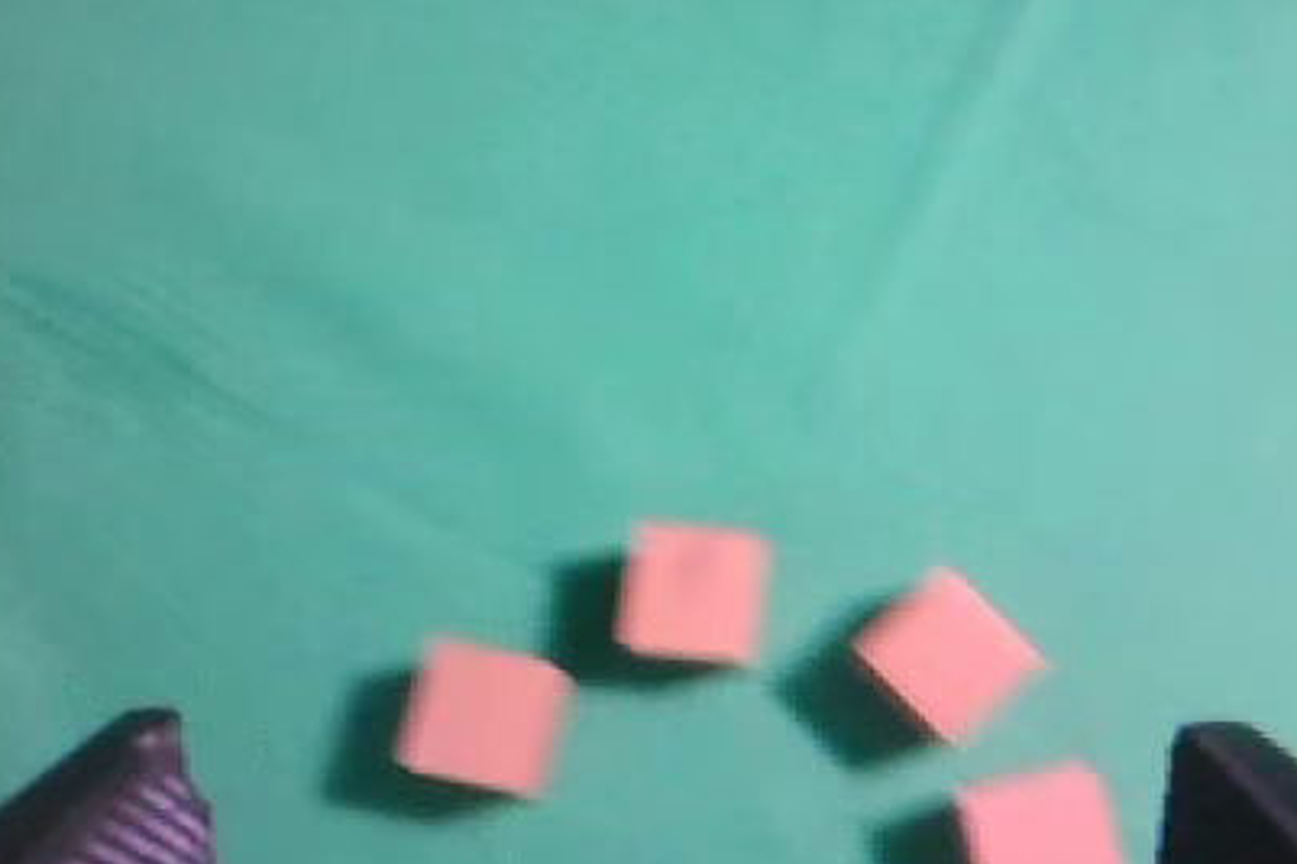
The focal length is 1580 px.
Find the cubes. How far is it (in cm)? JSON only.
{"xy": [700, 593], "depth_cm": 37.1}
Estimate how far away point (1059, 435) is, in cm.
41.2
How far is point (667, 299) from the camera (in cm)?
42.6
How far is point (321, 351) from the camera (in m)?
0.424
